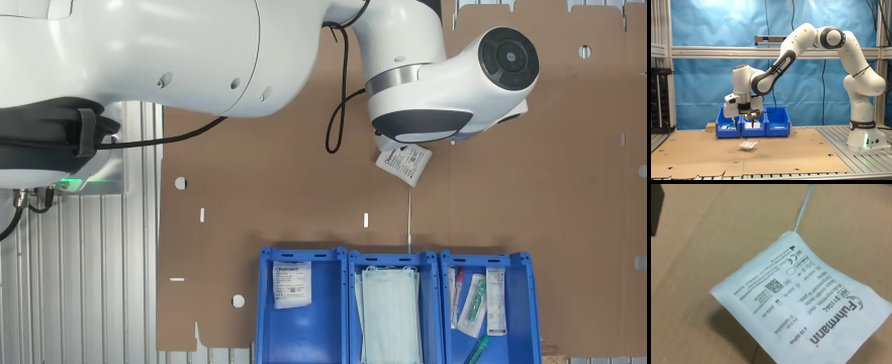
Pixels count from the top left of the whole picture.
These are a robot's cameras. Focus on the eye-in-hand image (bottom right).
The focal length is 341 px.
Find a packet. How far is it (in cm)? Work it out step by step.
Position in the image: (802, 303)
Edge pixels: (753, 259), (854, 352)
Size in pixels = sqrt((854 - 753)^2 + (352 - 259)^2) = 137 px
Physical size ≈ 8.0 cm
Distance from the camera = focal length * physical size / size in pixels = 341 * 8.0 / 137 = 19.9 cm
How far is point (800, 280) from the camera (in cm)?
20.6
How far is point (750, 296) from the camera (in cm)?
19.6
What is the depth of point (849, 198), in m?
0.30
